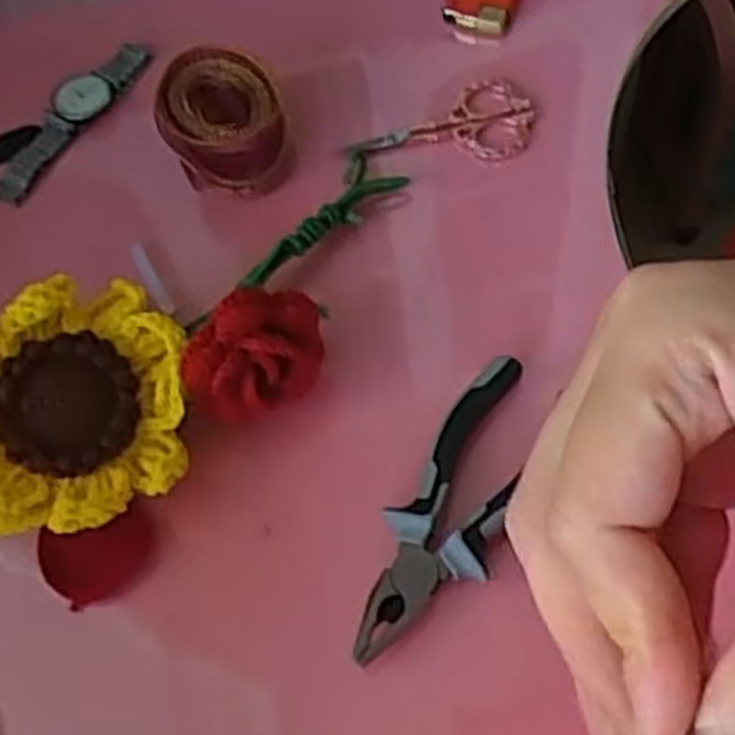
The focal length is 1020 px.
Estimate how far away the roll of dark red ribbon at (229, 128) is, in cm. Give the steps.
Endpoints: (221, 47), (221, 189)
Actual span ≈ 7.6 cm
Apparent span = 189 - 47 = 142 px
Distance from the camera = focal length * actual span / apparent span = 1020 * 7.6 / 142 = 54.6 cm
